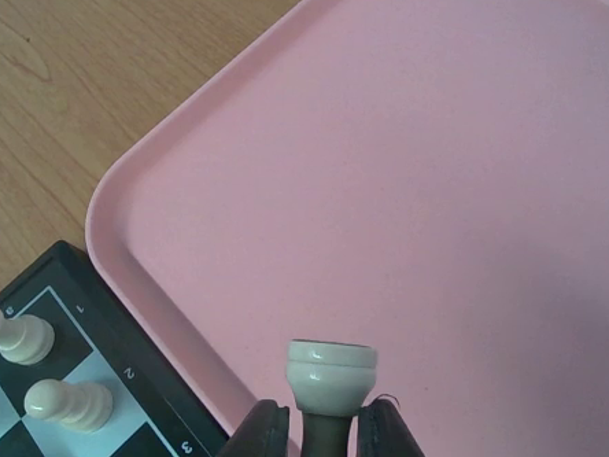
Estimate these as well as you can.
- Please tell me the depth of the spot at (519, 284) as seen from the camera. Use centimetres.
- 17.4 cm.
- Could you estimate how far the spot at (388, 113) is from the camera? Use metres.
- Roughly 0.211 m.
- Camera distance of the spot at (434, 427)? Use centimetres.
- Estimated at 16.2 cm.
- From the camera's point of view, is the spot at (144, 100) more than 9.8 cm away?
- yes
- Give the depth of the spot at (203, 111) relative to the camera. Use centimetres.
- The depth is 22.4 cm.
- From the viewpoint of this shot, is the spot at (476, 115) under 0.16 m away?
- no
